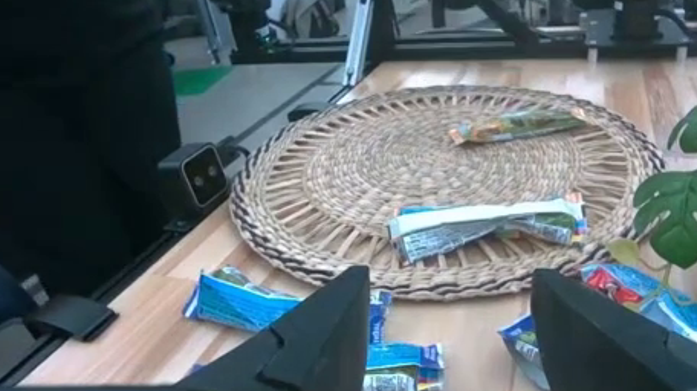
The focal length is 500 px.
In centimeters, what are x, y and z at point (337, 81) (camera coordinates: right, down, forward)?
(-1.5, -16.7, 73.4)

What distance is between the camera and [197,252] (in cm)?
40.6

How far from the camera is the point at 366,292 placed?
0.095 m

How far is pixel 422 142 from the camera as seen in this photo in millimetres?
490

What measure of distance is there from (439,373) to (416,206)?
16.3 cm

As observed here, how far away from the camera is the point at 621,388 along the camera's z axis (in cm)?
6.6

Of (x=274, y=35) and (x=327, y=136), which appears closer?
(x=327, y=136)

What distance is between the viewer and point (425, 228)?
0.341 meters

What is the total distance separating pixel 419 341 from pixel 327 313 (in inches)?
8.72

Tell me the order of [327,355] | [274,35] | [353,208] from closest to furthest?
[327,355] → [353,208] → [274,35]

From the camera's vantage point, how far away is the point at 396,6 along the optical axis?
75.0cm

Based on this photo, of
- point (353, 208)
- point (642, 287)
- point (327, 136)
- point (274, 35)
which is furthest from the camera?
point (274, 35)

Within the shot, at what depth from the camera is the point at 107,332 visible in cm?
34.2

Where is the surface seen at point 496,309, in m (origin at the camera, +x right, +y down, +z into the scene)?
(0.091, 0.070, 0.296)

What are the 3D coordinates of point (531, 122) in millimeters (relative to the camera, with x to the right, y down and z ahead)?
(184, -73, 482)

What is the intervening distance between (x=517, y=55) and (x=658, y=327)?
0.688 m

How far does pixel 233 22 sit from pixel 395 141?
0.483m

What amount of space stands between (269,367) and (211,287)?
0.273m

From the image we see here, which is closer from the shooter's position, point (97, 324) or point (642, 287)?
point (642, 287)

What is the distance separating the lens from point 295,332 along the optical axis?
7.4cm

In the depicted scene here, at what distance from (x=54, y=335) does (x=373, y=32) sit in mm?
574

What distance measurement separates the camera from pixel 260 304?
0.319 metres
